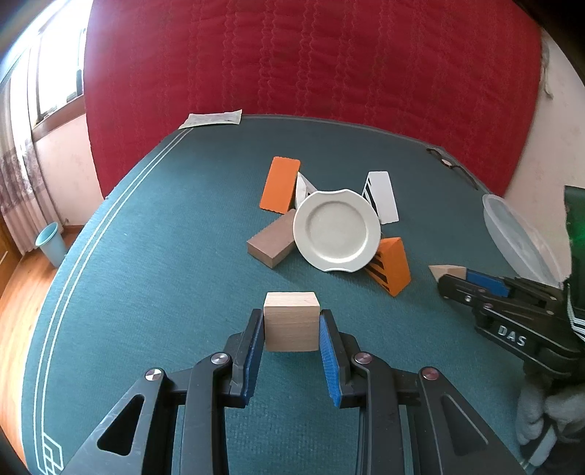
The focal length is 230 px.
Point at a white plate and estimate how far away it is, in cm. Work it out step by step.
Pixel: (336, 232)
Edges: (292, 230), (380, 230)
Size in the image = 380 − 292 = 88 px
Real size ≈ 6.7 cm
Depth = focal length × real size / size in the image = 230 × 6.7 / 88 = 17.5 cm
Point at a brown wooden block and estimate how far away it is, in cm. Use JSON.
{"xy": [271, 247], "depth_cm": 17.2}
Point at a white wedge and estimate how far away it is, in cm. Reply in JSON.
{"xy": [382, 195], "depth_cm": 22.9}
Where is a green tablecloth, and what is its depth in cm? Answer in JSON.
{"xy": [165, 237], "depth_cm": 18.6}
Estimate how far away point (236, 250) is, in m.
0.184
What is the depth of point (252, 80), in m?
0.448
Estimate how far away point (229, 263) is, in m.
0.174
